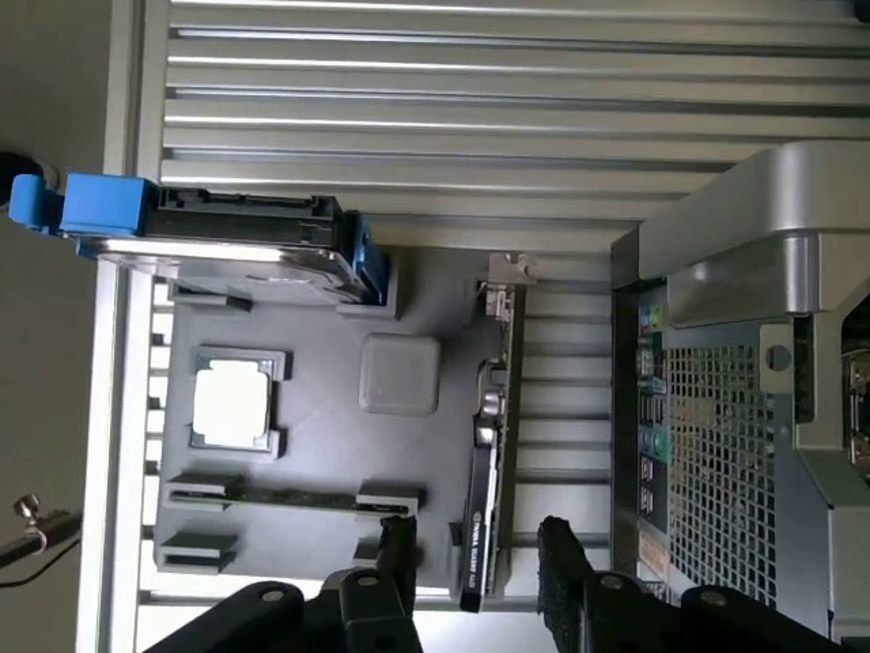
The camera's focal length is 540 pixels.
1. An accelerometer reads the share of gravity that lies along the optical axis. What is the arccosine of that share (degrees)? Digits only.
4
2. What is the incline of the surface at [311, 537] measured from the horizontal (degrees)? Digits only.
0
